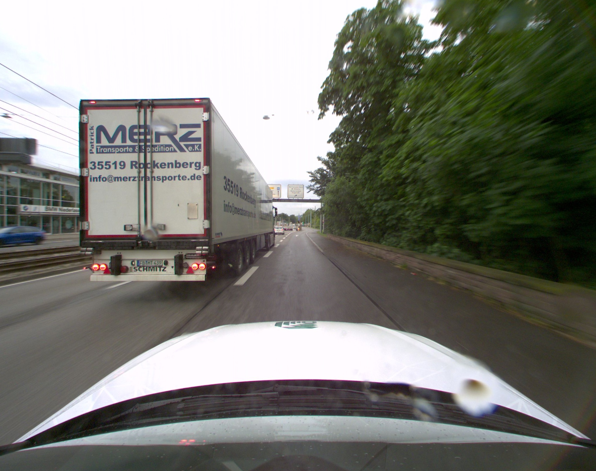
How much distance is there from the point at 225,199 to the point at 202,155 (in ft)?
5.88

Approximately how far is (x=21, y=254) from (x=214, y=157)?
1315 cm

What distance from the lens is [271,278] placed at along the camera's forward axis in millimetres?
7572

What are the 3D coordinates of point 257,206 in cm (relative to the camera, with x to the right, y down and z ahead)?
(-179, -124, 1098)

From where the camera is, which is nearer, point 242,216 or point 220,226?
point 220,226

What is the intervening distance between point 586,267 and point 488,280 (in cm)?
191

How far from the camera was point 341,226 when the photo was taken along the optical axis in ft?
75.9

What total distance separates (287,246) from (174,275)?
1437 cm

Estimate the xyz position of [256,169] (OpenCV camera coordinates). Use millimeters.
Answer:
(-1814, -2815, 10825)

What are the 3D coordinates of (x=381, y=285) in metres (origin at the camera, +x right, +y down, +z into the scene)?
(1.98, 1.17, 6.22)

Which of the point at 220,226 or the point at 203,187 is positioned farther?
the point at 220,226

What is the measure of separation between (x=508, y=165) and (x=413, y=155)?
4.31 m

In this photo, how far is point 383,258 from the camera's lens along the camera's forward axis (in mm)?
10524

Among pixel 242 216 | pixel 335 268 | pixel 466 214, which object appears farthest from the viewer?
pixel 335 268

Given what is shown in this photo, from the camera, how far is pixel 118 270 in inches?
173

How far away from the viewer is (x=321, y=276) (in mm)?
7681

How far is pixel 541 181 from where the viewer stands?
429cm

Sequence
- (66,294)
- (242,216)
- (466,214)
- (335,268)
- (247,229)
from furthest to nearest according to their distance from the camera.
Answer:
(335,268)
(247,229)
(242,216)
(466,214)
(66,294)

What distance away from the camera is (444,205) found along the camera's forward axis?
8227 millimetres

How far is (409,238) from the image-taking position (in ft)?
33.9

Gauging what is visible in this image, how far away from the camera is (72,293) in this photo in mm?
5866

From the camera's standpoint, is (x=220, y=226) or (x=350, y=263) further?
(x=350, y=263)

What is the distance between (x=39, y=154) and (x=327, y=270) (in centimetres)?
741
